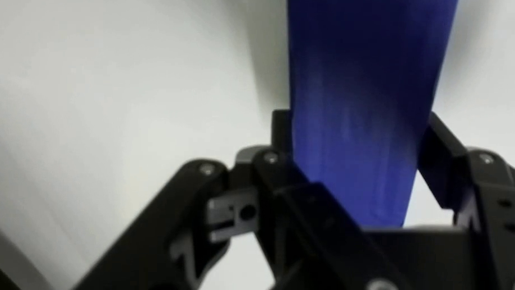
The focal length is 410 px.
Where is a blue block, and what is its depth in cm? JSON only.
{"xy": [369, 72], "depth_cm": 14.1}
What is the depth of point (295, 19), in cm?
13.4
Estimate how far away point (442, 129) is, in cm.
14.5
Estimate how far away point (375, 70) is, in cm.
14.0
